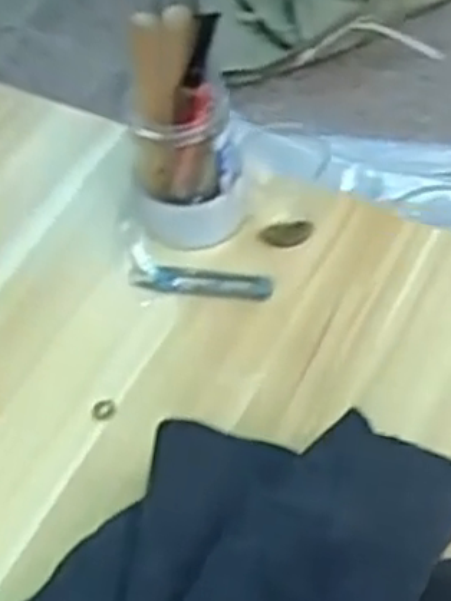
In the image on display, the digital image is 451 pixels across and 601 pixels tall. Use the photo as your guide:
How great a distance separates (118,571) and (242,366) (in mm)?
180

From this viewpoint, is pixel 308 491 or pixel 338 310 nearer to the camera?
pixel 308 491

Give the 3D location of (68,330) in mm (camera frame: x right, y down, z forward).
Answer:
(-111, 22, 689)

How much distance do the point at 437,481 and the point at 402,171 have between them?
46.87 inches

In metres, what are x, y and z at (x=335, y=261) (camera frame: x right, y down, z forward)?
(0.083, -0.029, 0.716)

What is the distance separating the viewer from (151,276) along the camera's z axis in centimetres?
71.2

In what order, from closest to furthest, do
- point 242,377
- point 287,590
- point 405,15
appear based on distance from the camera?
1. point 287,590
2. point 242,377
3. point 405,15

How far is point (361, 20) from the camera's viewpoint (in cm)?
184.6

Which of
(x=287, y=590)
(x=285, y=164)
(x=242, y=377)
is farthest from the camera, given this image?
(x=285, y=164)

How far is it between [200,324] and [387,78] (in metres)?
1.28

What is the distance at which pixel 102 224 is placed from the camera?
0.69 metres

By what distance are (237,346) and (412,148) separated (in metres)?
1.12

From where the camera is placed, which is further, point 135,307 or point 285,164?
point 285,164

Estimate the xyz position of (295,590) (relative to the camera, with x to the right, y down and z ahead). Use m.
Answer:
(0.035, 0.148, 0.476)

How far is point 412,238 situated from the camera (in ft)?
2.37

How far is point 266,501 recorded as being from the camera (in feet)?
1.73

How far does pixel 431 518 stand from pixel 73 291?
1.033 feet

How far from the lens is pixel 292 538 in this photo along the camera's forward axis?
0.49 meters

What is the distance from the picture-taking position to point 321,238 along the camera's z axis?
723 mm

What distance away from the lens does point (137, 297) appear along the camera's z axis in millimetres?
696

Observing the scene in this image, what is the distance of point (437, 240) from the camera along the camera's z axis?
2.331 ft

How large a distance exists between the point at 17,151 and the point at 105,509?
1.271 feet

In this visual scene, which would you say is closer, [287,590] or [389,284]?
[287,590]
